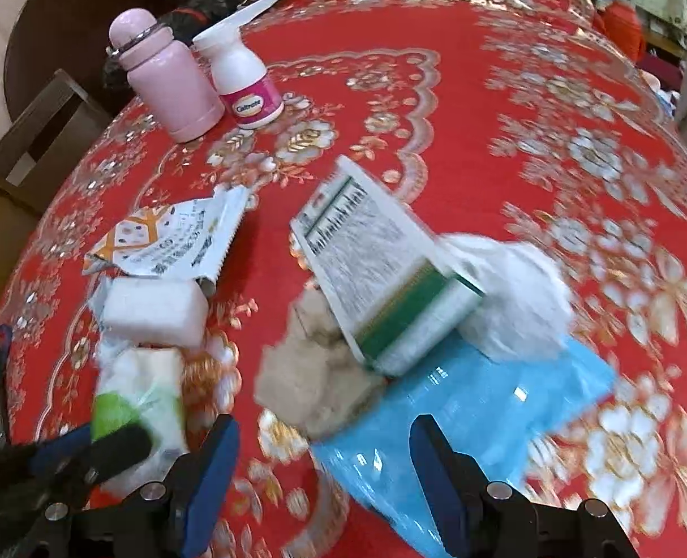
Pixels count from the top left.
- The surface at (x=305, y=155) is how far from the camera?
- 259 millimetres
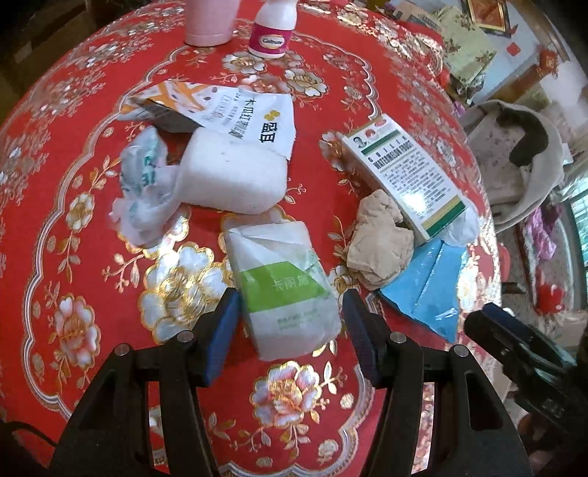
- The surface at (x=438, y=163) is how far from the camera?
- 246 millimetres
